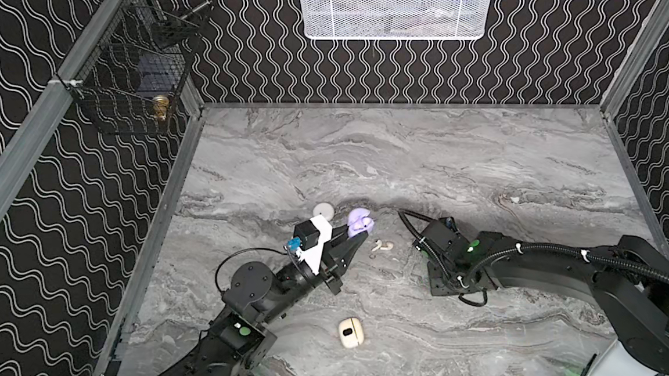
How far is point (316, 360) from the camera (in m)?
0.82
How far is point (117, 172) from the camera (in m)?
0.91
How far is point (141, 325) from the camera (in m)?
0.86
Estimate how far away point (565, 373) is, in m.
0.80
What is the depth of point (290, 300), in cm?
65.7
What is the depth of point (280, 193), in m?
1.05
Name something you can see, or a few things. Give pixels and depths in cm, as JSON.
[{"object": "small brass object", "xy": [159, 101], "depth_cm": 83.7}, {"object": "white wire mesh basket", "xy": [380, 3], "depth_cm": 103.9}, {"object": "black wire basket", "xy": [134, 63], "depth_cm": 96.2}]
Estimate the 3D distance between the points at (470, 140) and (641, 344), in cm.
72.3
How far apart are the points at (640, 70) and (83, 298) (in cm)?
136.5
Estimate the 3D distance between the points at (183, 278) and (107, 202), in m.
0.22
